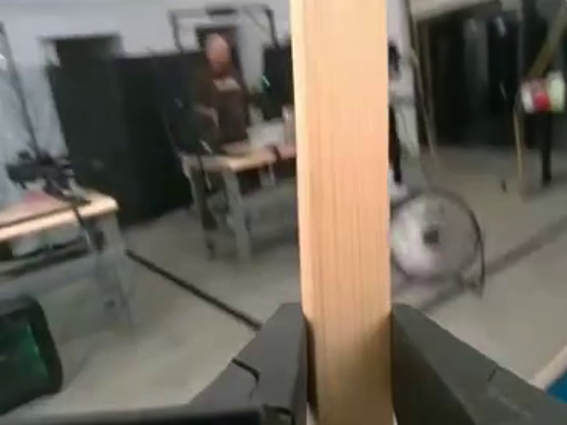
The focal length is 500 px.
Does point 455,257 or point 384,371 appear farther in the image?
point 455,257

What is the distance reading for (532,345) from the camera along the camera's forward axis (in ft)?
7.000

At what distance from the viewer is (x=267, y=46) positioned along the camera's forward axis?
2.962m

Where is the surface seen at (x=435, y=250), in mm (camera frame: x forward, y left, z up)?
(2805, -872, -217)

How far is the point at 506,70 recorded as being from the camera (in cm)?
437.5

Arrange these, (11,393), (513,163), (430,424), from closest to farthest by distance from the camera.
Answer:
(430,424), (11,393), (513,163)

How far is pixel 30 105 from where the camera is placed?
2505mm

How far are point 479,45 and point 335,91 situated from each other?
15.992 feet

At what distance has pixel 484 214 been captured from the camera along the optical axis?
12.662 feet

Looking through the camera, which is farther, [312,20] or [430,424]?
[312,20]

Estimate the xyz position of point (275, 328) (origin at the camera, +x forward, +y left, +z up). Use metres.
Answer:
(0.089, 0.001, -0.021)

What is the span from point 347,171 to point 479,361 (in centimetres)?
4.1

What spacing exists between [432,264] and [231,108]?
55.96 inches

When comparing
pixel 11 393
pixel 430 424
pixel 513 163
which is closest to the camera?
pixel 430 424

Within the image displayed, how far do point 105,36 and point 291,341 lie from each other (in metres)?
3.289

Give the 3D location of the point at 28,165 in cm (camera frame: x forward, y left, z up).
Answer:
(230.9, 113.4, 20.6)

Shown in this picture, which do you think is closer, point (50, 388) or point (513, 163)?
point (50, 388)

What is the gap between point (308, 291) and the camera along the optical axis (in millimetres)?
94

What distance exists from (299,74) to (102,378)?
2.421m

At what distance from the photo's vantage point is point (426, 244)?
2.810m

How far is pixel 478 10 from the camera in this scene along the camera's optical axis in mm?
4318

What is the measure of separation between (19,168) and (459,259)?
2.279 meters

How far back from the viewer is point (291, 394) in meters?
0.065
